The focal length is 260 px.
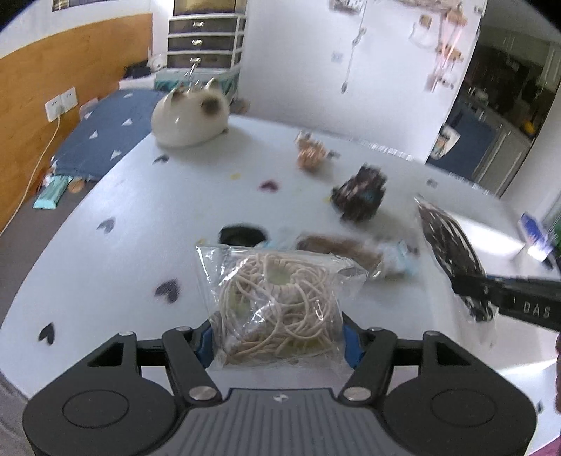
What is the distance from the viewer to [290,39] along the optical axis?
95.7 cm

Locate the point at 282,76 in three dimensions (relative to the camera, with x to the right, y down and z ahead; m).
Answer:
(0.016, -0.929, 1.128)

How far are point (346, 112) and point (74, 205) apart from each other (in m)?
1.317

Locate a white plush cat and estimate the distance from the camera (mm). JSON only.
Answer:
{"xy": [191, 117], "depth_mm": 429}

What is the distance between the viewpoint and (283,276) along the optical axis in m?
0.135

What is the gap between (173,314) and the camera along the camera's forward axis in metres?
0.266

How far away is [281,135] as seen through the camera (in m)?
0.554

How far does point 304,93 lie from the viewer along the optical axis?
3.887ft

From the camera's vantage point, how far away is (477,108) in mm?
1898

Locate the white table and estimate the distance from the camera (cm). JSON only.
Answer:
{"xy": [105, 280], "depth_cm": 27.4}

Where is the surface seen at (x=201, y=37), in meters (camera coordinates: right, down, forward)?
(-0.344, -0.962, 0.810)

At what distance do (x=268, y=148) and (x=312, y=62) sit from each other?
0.939 m

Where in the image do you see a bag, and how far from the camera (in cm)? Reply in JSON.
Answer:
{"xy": [340, 247], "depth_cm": 33.3}

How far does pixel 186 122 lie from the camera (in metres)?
0.433

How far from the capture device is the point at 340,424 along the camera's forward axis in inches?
1.93

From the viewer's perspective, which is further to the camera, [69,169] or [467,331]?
[69,169]

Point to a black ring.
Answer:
[242, 235]

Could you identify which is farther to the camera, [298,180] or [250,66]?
[250,66]

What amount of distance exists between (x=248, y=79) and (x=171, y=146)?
1.005m

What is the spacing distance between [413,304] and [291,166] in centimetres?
32.5
